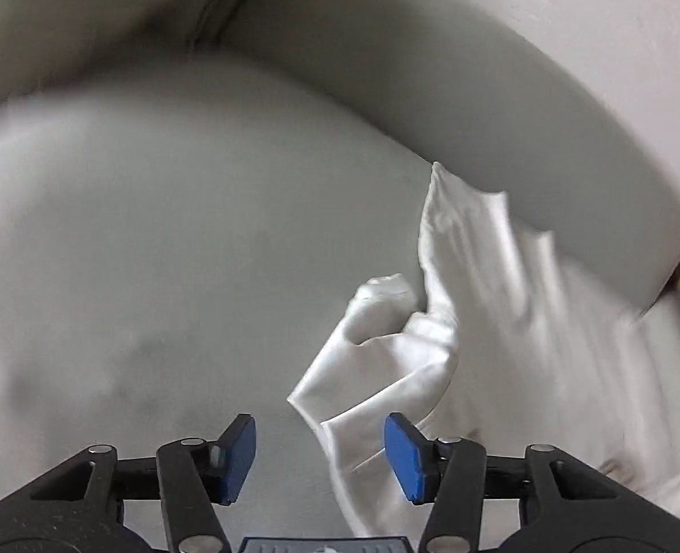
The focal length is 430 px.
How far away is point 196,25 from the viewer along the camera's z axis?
0.554 m

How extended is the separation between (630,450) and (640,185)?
431 mm

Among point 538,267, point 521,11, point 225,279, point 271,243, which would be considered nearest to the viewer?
point 225,279

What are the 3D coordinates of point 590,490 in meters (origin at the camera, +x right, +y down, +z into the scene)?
(0.053, 0.043, 0.069)

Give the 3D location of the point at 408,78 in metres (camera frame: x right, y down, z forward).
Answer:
(0.101, -0.288, 0.566)

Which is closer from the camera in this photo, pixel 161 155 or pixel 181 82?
pixel 161 155

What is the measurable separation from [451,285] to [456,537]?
0.317 metres

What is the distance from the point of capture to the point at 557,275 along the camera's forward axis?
1.681 feet

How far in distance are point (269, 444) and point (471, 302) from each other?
24.0cm

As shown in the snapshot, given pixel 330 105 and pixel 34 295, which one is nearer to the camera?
pixel 34 295

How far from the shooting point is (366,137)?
0.515 meters

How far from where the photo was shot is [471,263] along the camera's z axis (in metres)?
0.412

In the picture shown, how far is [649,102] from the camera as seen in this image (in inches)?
22.43

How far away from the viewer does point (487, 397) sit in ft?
0.940

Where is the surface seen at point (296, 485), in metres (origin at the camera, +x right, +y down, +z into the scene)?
(-0.019, 0.092, 0.171)

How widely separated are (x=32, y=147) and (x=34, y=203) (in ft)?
0.230

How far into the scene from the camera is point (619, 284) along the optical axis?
59.2cm

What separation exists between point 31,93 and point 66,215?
8.42 inches

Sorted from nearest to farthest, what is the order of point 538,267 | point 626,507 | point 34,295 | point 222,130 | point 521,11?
1. point 626,507
2. point 34,295
3. point 222,130
4. point 538,267
5. point 521,11

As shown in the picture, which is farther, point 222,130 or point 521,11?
point 521,11

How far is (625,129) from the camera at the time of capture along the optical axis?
533 millimetres

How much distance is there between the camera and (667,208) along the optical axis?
548 millimetres

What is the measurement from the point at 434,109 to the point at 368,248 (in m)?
0.339
